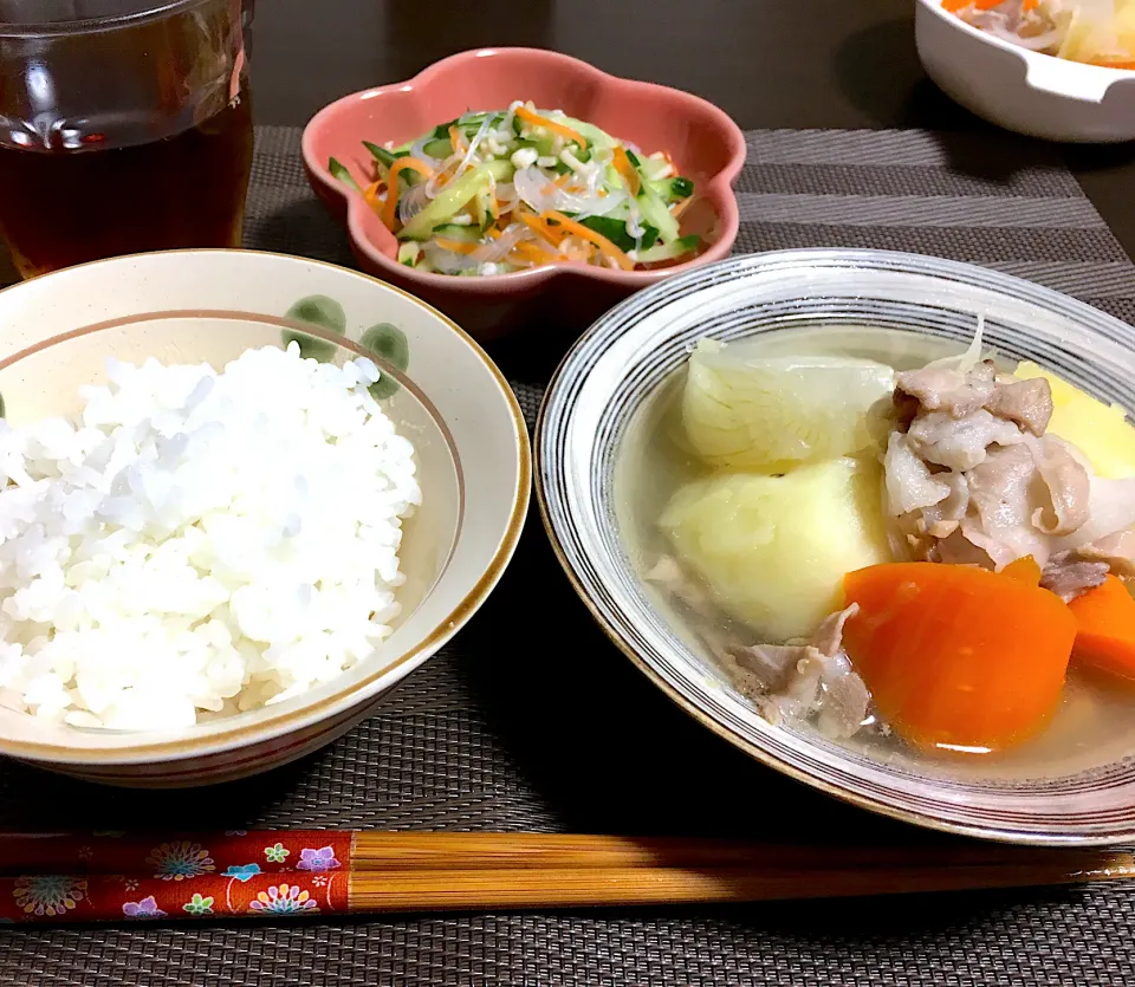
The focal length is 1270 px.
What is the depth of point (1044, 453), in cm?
30.2
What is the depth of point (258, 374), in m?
0.281
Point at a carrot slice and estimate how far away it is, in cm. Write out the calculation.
Pixel: (959, 653)
Endpoints: (848, 603), (1061, 688)
Span in the image = sqrt((1061 - 848)^2 + (688 - 603)^2) = 229 px
Real span: about 5.0 cm
Distance from the camera = focal length * real span / span in the image = 1270 * 5.0 / 229 = 27.7 cm
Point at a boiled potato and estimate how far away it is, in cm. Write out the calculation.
Pixel: (779, 540)
Endpoints: (678, 554), (883, 524)
Span in the image = sqrt((883 - 678)^2 + (554 - 524)^2) = 207 px
Real span: about 4.9 cm
Distance from the camera = focal length * real span / span in the image = 1270 * 4.9 / 207 = 30.1 cm
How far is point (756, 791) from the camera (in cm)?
27.0
